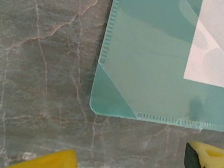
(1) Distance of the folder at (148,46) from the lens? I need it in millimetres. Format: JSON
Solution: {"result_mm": 120}
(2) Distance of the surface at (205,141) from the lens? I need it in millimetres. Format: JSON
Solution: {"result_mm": 147}
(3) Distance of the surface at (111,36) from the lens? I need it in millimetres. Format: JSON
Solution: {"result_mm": 111}
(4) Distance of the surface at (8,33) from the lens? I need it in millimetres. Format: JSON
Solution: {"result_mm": 104}
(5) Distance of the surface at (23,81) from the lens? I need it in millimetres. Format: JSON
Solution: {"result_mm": 111}
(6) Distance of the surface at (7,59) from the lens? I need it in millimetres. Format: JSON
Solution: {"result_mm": 107}
